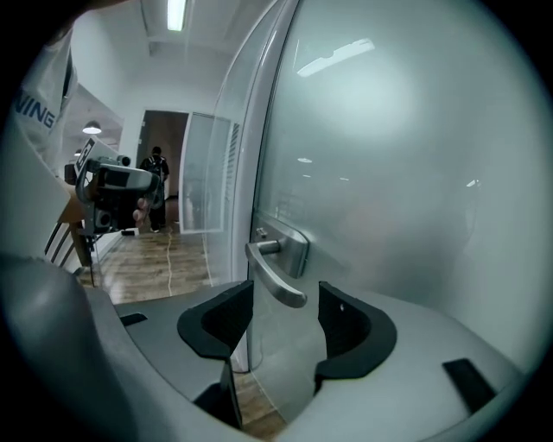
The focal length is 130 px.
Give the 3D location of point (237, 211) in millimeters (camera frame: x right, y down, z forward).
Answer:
(-94, -20, 287)

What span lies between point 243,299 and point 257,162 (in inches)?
10.17

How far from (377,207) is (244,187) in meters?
0.245

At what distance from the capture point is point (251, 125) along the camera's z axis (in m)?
0.237

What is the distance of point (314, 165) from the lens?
15.8 centimetres

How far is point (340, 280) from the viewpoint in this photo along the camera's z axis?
12.8 centimetres

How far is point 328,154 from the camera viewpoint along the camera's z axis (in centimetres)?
14.0

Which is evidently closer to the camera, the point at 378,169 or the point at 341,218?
the point at 378,169

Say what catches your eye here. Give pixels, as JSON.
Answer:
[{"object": "door handle", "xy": [274, 277]}]

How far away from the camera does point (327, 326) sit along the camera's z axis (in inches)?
3.07

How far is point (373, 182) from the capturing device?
0.101 meters

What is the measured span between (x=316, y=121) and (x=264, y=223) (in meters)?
0.185

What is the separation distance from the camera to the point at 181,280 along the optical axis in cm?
111.3

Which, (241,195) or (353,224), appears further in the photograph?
(241,195)

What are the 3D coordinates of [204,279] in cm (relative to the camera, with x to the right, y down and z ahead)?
(-79.4, 62.9, 121.5)

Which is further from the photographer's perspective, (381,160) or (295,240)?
(295,240)

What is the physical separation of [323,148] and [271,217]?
5.56 inches

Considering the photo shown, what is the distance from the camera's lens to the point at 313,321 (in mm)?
157
